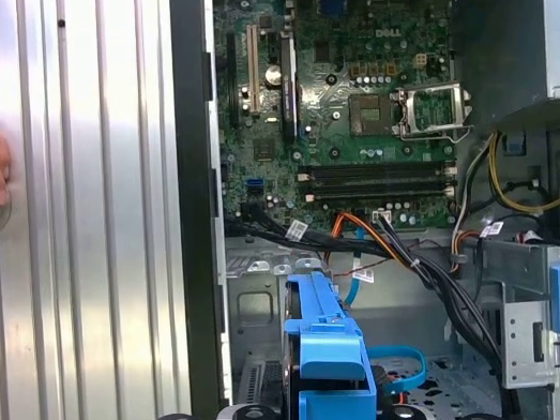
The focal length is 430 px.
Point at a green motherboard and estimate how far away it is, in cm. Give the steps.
Pixel: (343, 158)
Opposite edges: (333, 10), (336, 210)
Apparent span = √((336 - 333)² + (210 - 10)²) = 200 px
Real span ≈ 20.5 cm
Depth = focal length × real span / apparent span = 430 × 20.5 / 200 = 44.1 cm
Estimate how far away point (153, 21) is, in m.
0.443
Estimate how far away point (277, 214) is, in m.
0.430
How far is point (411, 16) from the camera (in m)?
0.435
